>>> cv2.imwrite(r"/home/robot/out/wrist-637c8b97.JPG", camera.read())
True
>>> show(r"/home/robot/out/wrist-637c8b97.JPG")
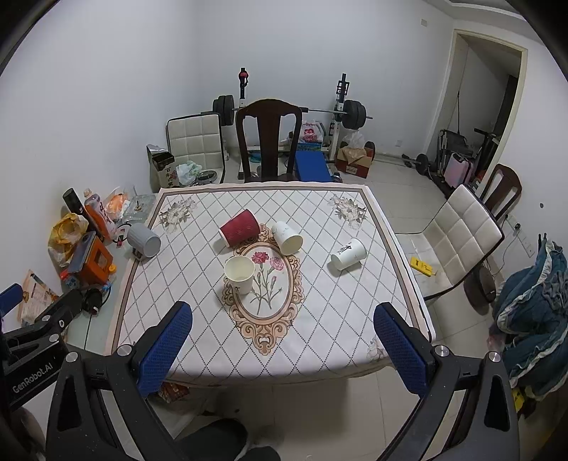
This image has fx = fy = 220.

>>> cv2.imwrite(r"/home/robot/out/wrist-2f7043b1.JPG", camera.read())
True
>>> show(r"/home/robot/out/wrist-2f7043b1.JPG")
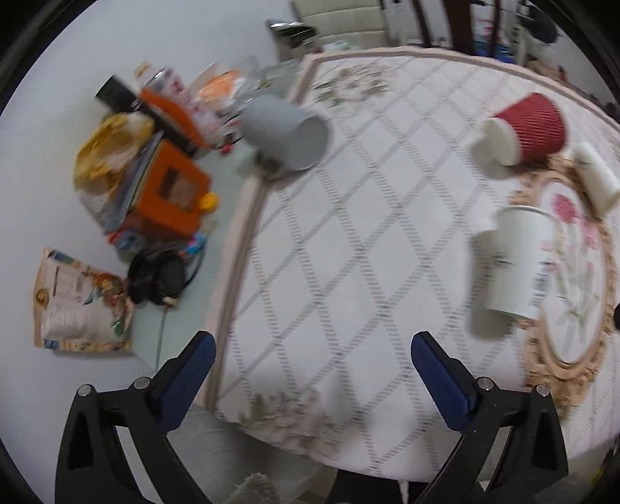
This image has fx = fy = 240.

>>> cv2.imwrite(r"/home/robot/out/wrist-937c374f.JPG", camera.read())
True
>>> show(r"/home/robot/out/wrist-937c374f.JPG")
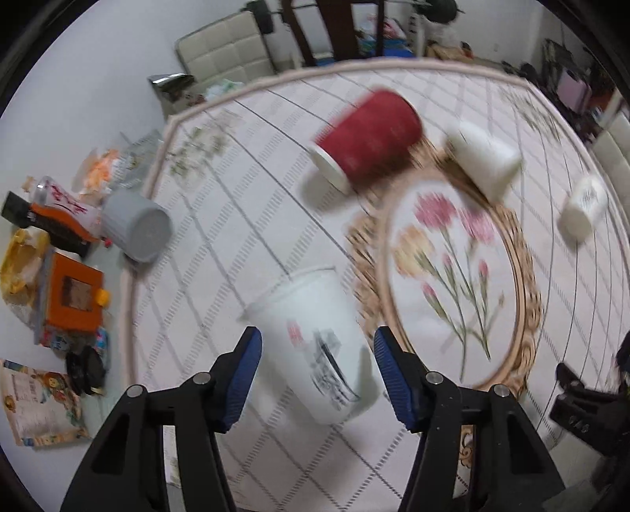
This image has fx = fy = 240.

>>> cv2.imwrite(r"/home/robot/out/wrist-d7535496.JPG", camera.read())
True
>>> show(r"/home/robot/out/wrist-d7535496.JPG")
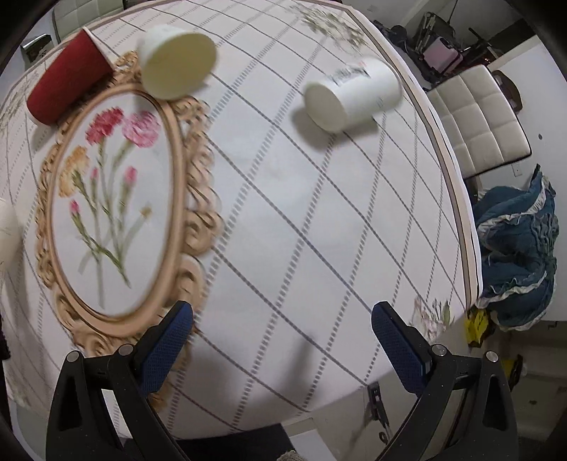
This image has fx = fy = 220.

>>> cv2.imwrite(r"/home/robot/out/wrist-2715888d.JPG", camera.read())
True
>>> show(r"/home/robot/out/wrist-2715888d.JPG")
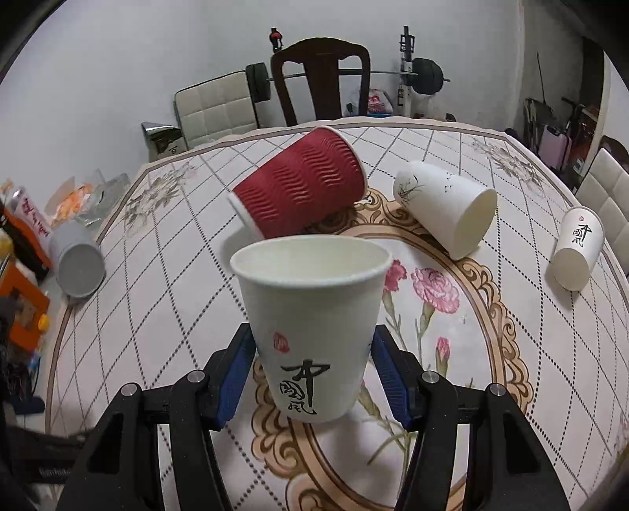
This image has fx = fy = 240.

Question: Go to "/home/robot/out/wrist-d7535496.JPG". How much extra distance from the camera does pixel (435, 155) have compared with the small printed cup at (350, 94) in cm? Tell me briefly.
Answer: It's 9.5 centimetres farther away.

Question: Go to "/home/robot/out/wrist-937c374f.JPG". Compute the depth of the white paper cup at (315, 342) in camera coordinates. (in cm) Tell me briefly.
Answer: About 14.3 centimetres from the camera.

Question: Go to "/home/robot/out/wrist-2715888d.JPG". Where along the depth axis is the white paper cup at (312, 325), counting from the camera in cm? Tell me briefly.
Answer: 7.9 centimetres.

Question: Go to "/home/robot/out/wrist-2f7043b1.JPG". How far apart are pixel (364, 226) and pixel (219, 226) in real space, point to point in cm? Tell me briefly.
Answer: About 20.6 centimetres apart.

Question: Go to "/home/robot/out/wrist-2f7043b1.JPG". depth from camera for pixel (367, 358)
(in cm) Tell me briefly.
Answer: The depth is 20.7 centimetres.

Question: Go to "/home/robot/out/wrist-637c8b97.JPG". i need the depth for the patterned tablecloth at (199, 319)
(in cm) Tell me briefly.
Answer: Close to 49.8 centimetres.

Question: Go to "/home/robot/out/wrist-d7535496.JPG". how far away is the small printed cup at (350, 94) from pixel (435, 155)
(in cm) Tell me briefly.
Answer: Roughly 19.2 centimetres in a straight line.

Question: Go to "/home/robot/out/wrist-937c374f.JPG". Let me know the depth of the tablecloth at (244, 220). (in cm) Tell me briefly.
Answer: 27.3 centimetres.

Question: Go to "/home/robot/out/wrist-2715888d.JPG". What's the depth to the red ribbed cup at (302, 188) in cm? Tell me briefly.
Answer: Roughly 18.8 centimetres from the viewpoint.

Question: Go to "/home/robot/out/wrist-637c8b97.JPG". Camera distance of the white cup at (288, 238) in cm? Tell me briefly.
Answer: It's 59.7 centimetres away.

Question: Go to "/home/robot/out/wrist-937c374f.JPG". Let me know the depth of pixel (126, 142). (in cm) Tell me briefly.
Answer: Maybe 38.1 centimetres.

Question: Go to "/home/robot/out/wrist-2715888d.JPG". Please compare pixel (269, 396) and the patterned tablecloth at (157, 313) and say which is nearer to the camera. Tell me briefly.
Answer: Closer: pixel (269, 396)

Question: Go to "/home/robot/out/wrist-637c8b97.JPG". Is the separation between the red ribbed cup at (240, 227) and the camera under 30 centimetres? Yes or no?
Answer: No.

